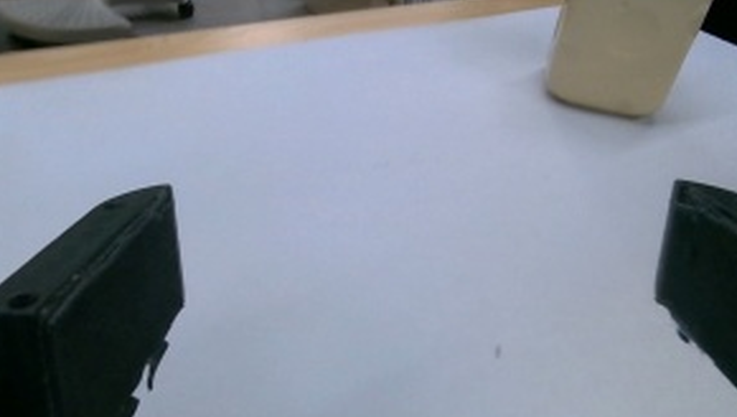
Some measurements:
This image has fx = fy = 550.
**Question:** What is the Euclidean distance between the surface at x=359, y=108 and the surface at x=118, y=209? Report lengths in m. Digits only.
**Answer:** 0.298

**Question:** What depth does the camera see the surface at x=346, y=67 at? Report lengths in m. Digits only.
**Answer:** 0.416

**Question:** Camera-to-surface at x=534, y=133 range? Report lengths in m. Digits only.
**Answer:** 0.367

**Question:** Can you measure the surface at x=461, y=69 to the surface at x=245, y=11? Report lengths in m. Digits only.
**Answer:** 1.837

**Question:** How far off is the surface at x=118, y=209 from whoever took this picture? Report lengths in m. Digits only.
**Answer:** 0.084

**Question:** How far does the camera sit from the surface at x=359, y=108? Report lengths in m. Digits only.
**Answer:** 0.371

